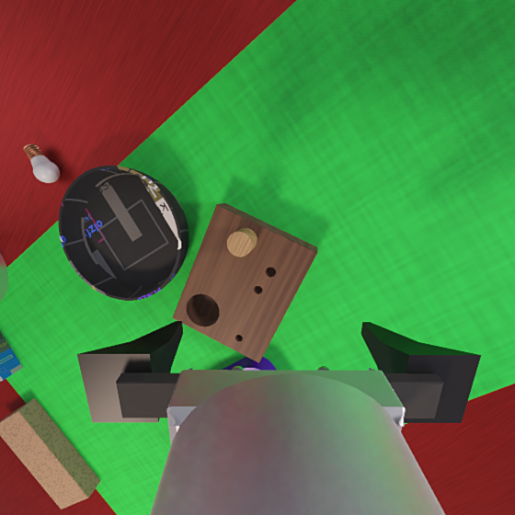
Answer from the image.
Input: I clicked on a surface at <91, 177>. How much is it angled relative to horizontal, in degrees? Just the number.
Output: 83
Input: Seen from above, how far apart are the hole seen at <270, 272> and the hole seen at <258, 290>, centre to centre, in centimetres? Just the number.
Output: 1.9
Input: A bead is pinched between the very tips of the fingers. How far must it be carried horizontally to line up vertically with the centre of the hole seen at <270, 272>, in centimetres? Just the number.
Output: 1.9
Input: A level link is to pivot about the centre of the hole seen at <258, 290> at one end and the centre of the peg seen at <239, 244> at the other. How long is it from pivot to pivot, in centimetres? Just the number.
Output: 4.2
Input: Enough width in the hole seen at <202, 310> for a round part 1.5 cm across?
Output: Yes.
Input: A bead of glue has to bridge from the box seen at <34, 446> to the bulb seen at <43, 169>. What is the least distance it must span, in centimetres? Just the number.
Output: 26.0
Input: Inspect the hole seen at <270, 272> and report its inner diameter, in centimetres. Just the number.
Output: 0.8
